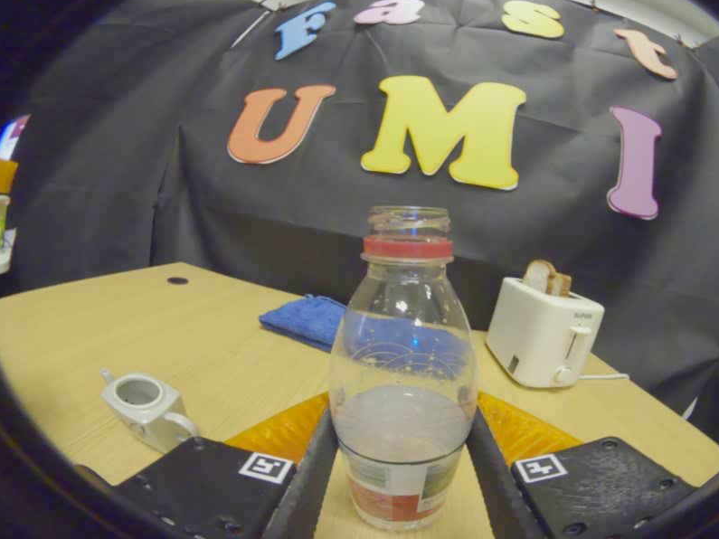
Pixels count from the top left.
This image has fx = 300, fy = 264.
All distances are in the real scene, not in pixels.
How far off is point (172, 214) from point (526, 436)?
1046 millimetres
Estimate the distance between the camera and point (172, 214).
824 millimetres
Say the depth of point (526, 436).
82 millimetres
Which is the closer of the two, point (277, 226) or point (552, 290)?
Point (552, 290)
Can you tell how far point (481, 292) is from the camera?
627 millimetres
Can you tell how far point (237, 118) is from the camera?
774 millimetres
